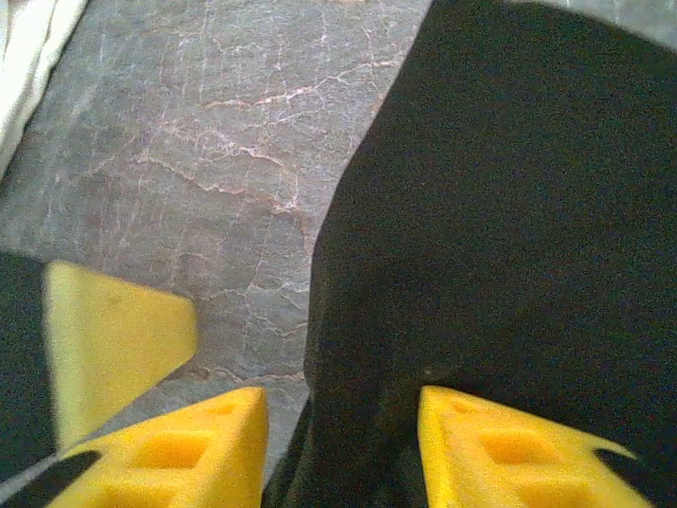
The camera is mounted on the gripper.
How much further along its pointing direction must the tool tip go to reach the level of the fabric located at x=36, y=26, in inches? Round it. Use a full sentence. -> Projected onto the approach axis, the distance from the fingertips to the fabric located at x=36, y=26 comes to 8 inches.
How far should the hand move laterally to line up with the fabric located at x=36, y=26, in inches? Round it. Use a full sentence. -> The lateral offset of the fabric located at x=36, y=26 from the gripper fingertips is 7 inches to the left.
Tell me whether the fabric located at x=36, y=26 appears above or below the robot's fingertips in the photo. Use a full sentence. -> The fabric located at x=36, y=26 appears above the robot's fingertips in the photo.
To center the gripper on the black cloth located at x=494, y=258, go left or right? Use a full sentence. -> Relative to the gripper, the black cloth located at x=494, y=258 is on the right.
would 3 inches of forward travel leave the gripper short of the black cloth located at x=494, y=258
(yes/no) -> No.
